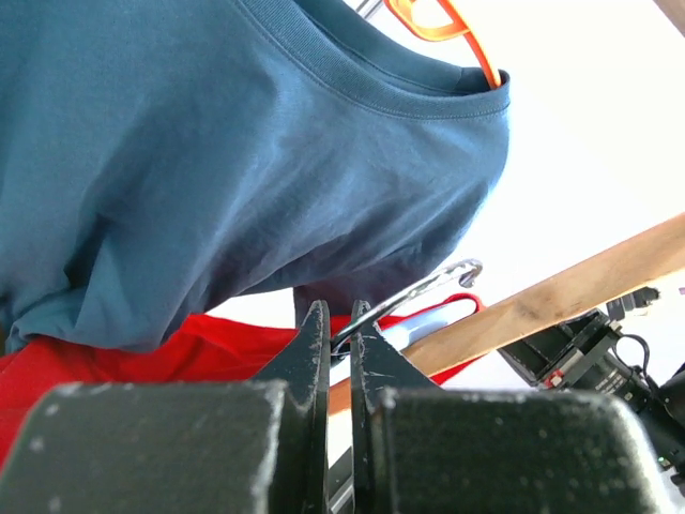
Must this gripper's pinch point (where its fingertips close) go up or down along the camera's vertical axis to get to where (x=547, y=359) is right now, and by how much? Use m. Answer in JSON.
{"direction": "down", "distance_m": 0.083}

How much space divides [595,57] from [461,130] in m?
0.533

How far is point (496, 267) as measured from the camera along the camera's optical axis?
0.773 meters

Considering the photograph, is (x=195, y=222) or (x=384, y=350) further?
(x=195, y=222)

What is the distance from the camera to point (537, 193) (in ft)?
2.350

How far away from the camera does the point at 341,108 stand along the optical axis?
24.4 centimetres

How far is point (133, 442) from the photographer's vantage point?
0.032 m

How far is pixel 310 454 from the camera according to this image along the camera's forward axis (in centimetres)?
5.6

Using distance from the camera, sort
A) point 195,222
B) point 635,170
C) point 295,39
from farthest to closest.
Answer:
point 635,170 > point 195,222 > point 295,39

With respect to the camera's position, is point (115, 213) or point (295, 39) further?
point (115, 213)

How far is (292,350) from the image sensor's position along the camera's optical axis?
0.098 meters

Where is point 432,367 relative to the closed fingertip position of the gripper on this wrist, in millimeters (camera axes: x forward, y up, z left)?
(30, -28, -39)

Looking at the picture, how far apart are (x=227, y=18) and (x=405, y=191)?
0.581 feet

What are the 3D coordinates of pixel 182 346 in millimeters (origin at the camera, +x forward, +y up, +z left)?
(390, -81, 153)

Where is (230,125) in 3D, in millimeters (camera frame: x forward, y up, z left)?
(236, 76, 65)

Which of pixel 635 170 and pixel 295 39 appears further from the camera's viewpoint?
pixel 635 170

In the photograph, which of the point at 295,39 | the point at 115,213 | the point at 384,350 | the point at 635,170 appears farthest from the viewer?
the point at 635,170

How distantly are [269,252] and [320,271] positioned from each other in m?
0.077

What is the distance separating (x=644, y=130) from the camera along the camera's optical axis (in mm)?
633

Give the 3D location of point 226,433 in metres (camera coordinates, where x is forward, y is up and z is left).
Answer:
(0.033, -0.014, 0.009)

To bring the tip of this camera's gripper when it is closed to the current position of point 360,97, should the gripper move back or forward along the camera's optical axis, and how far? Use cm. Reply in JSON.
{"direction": "forward", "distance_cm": 9.1}

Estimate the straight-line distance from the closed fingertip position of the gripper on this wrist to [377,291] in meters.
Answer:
0.277

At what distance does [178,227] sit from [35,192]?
83 mm

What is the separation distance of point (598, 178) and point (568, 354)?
388 mm

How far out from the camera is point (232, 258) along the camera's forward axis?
1.178 feet

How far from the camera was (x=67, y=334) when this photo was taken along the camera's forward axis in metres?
0.330

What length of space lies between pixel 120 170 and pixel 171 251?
2.39 inches
